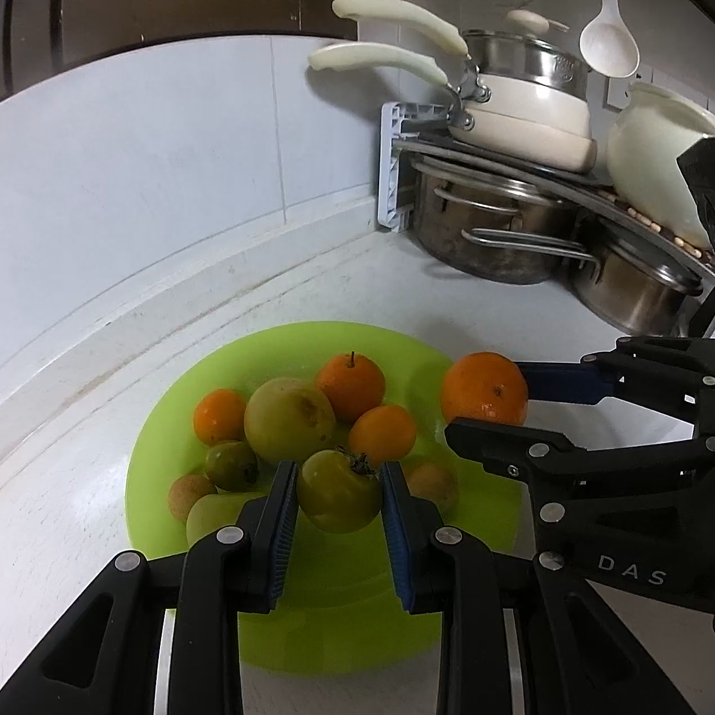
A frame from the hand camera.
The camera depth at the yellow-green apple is 0.159 meters.
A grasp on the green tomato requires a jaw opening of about 0.029 meters.
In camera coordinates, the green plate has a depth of 0.128 meters.
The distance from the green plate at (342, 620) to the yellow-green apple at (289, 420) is 0.097 meters.
